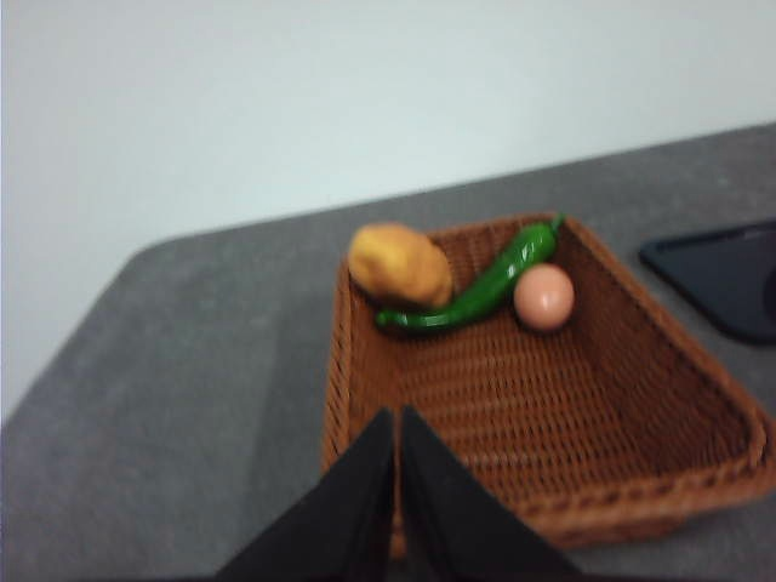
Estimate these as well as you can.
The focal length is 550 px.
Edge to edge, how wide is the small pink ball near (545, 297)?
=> 42 millimeters
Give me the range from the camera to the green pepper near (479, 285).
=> 421 millimeters
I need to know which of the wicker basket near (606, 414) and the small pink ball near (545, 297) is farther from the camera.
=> the small pink ball
